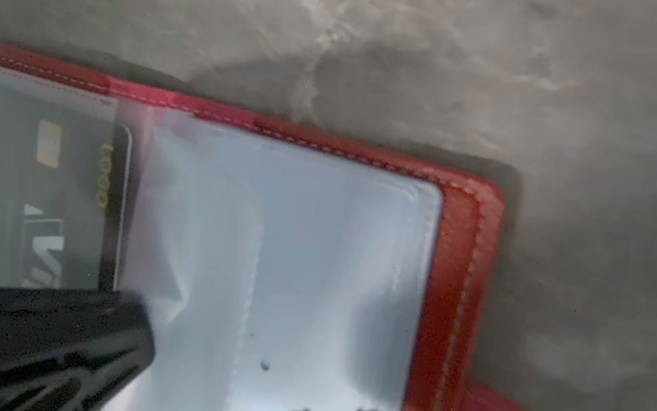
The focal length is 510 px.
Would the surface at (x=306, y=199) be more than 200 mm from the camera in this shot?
no

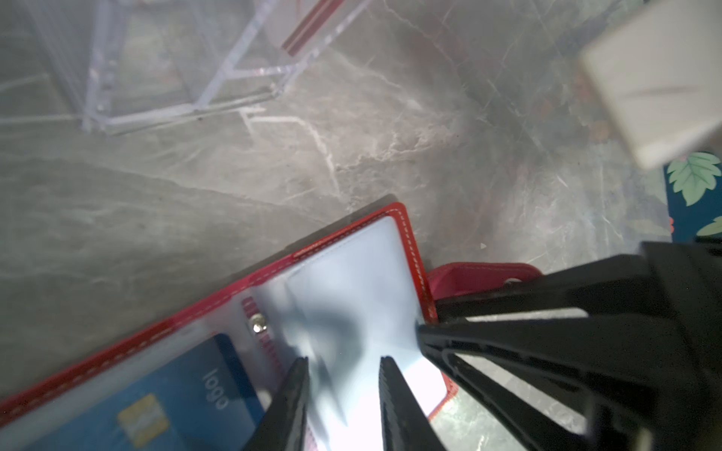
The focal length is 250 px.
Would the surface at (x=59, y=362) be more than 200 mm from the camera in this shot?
no

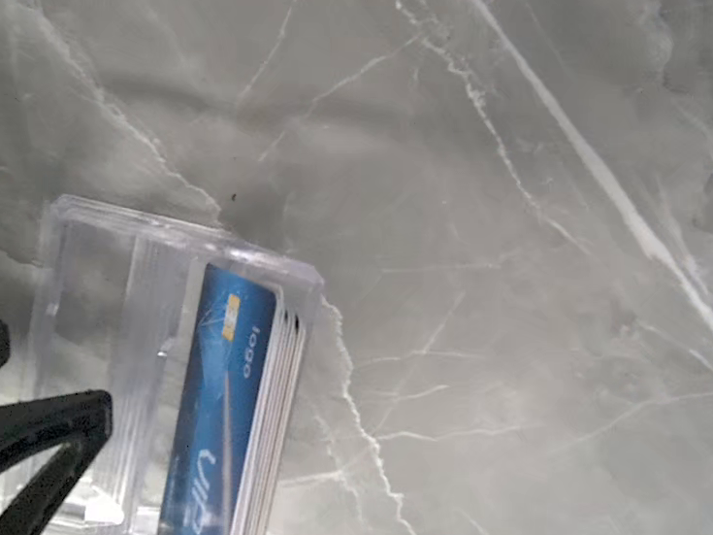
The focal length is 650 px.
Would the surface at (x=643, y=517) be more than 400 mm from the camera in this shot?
no

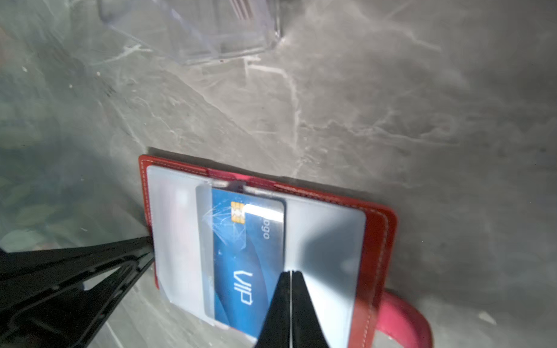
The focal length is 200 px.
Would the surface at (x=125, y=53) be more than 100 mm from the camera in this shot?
yes

